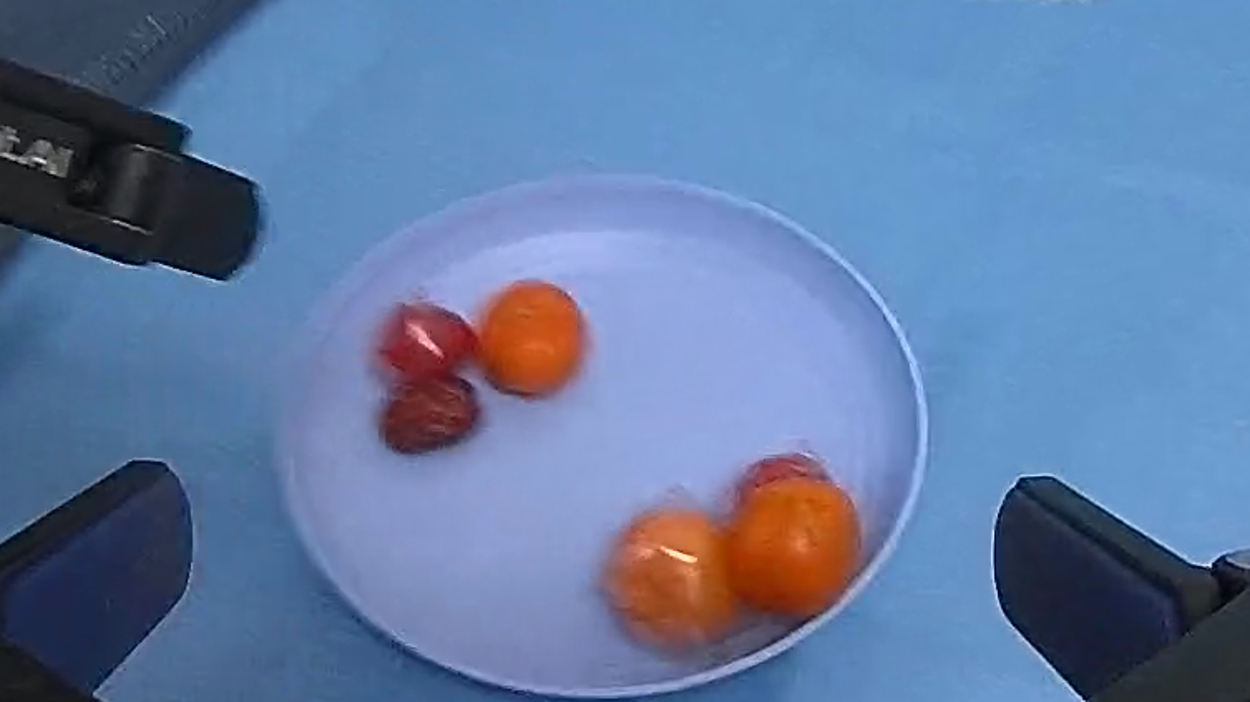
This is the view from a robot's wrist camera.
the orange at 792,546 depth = 12.5 inches
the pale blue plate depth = 16.3 inches
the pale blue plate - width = 7.9 inches
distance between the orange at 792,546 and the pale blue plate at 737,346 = 4.2 inches
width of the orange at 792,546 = 1.4 inches
